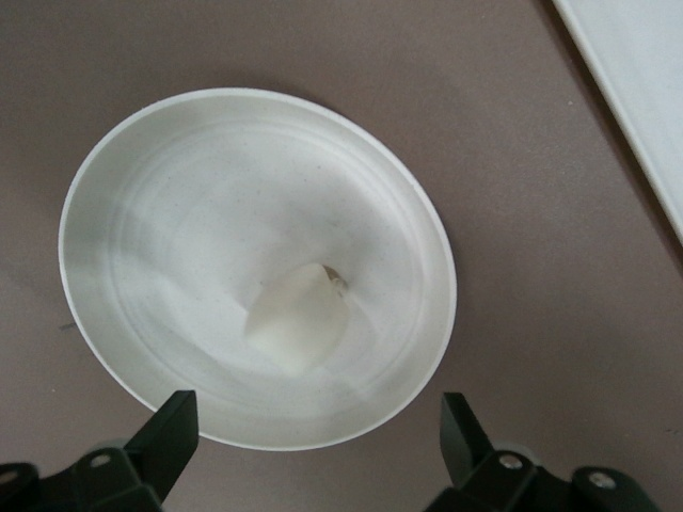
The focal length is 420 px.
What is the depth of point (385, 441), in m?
0.266
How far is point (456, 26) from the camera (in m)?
0.173
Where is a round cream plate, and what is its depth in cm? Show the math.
Location: (86, 213)
Opposite edges: (76, 176), (439, 361)
Apparent size = √((439 − 76)² + (361 − 176)²) = 407 px
True size ≈ 19.1 cm
Distance = focal length × true size ÷ apparent size = 420 × 19.1 ÷ 407 = 19.7 cm
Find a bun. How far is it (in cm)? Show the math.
Location: (300, 318)
Opposite edges: (269, 357), (335, 271)
Apparent size = √((335 − 269)² + (357 − 271)²) = 108 px
True size ≈ 5.7 cm
Distance = focal length × true size ÷ apparent size = 420 × 5.7 ÷ 108 = 22.2 cm
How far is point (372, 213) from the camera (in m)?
0.204
